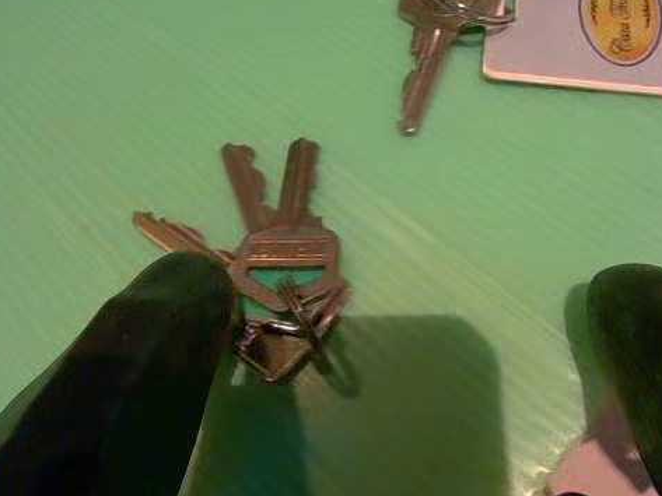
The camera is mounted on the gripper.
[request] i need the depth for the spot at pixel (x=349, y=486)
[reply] 0.107m
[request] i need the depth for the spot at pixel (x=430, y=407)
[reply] 0.112m
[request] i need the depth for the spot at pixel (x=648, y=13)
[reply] 0.146m
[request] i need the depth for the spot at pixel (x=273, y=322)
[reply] 0.118m
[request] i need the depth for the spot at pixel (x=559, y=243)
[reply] 0.123m
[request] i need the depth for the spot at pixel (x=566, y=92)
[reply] 0.141m
